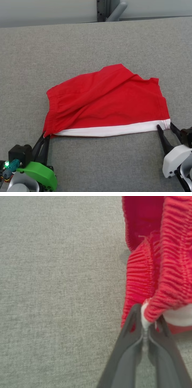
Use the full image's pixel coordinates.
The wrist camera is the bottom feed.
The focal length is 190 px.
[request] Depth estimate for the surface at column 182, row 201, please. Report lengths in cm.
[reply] The camera is 9.2 centimeters from the surface at column 182, row 201.
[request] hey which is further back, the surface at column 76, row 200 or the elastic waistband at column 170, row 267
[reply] It's the surface at column 76, row 200.
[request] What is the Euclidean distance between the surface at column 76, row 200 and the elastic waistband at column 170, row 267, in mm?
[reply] Just about 230 millimeters.
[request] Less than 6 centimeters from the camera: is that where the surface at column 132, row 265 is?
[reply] No
